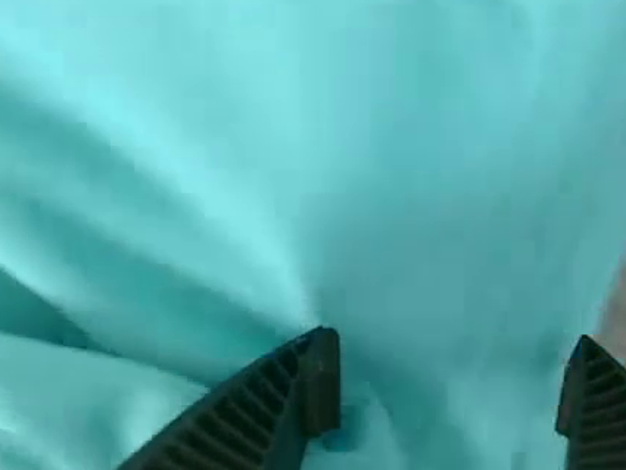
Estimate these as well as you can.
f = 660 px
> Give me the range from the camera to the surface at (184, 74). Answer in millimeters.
118 mm.
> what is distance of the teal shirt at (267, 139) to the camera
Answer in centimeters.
12.0 cm.
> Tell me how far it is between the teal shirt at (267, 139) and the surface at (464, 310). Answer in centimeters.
5.0 cm.
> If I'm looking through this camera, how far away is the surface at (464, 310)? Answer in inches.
5.0 in.
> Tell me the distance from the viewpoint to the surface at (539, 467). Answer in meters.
0.136 m.
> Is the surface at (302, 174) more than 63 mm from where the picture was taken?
Yes.
